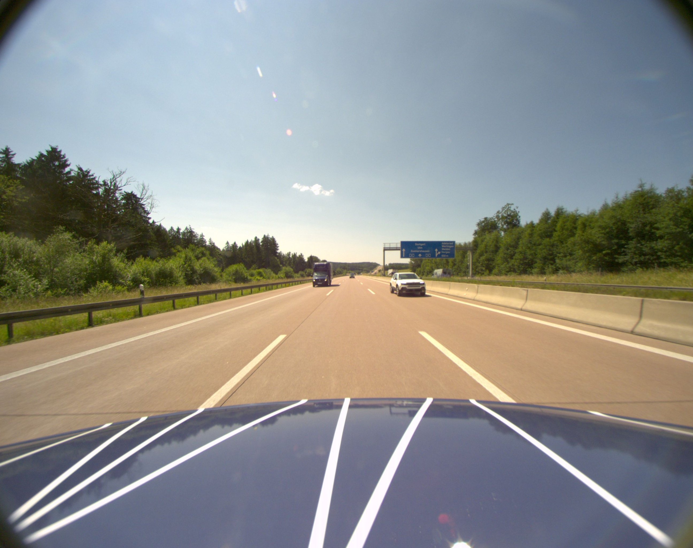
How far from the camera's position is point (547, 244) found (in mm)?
44988

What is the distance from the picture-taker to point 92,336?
7.34 meters

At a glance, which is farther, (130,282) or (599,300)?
(130,282)

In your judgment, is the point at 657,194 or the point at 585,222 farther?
the point at 585,222

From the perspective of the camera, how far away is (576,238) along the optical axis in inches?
1391

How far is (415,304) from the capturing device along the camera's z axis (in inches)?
481

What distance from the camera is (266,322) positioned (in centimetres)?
868

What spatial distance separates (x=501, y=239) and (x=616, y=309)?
71.3 m

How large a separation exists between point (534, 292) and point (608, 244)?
37.7 metres

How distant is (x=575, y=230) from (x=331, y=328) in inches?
2127

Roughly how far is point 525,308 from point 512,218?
3063 inches

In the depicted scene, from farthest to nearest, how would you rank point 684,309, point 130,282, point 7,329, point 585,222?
1. point 585,222
2. point 130,282
3. point 7,329
4. point 684,309

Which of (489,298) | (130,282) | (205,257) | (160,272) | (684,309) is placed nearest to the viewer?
(684,309)

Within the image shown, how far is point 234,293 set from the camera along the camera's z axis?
22.4 meters

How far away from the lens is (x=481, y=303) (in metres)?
11.8

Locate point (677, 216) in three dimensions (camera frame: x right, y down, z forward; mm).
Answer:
(34301, -6298, 25358)

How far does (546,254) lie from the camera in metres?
44.6

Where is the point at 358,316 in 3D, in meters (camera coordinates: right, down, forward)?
(0.40, 1.54, 9.57)

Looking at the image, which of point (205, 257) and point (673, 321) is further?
point (205, 257)

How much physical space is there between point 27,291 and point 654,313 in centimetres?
3132

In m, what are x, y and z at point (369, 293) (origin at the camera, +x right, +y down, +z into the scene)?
(1.72, 1.36, 19.55)

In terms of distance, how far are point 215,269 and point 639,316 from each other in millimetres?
55449

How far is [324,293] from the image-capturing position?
20.6 m
